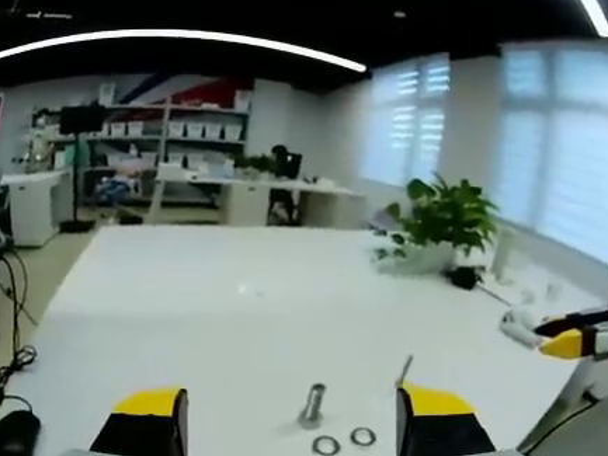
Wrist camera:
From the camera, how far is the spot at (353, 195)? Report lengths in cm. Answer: It's about 378.1 cm away.
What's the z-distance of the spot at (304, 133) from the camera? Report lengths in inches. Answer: Approximately 240.6 in.
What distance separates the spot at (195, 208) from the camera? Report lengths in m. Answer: 4.992 m from the camera.
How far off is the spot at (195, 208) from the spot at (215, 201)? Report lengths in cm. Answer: approx 40.3 cm
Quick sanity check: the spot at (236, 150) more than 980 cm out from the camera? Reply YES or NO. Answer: NO
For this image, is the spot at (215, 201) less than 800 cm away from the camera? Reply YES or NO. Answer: YES
